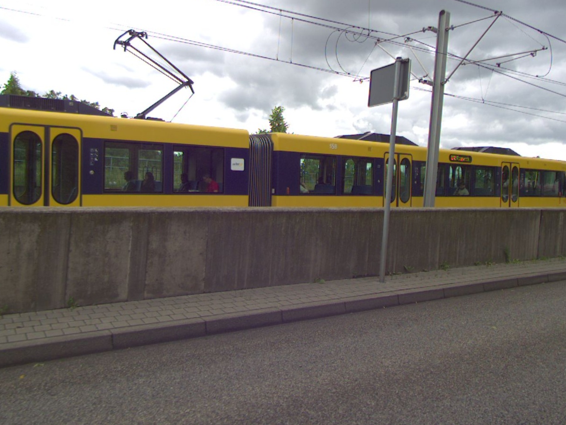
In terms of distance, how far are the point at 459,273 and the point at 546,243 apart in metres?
4.03

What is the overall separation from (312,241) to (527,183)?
18.1 m

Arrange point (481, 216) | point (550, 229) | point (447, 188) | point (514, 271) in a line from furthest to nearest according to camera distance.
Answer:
1. point (447, 188)
2. point (550, 229)
3. point (481, 216)
4. point (514, 271)

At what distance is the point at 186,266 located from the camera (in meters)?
5.75

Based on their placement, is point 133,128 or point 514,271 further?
point 133,128

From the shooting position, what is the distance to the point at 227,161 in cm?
1417

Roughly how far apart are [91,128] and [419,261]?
7.25 m

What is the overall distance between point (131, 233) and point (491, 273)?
620cm

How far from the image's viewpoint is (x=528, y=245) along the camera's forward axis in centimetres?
1058

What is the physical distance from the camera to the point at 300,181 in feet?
44.6

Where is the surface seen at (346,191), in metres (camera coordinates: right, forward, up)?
(1.95, 14.79, 0.65)

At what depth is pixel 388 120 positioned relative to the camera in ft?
23.6

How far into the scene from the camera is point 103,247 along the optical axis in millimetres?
5106

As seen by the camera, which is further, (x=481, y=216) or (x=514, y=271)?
(x=481, y=216)

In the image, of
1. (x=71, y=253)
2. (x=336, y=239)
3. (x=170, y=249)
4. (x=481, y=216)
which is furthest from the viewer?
(x=481, y=216)

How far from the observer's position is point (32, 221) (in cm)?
465

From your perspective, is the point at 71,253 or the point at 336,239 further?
the point at 336,239

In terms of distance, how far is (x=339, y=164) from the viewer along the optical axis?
17851 millimetres

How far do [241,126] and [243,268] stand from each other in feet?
21.9

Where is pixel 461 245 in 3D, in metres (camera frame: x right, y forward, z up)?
(3.31, 9.14, -0.58)

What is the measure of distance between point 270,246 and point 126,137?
5.54 metres

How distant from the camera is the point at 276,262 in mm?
6619

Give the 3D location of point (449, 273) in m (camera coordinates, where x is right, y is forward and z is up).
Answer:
(2.72, 8.08, -0.97)
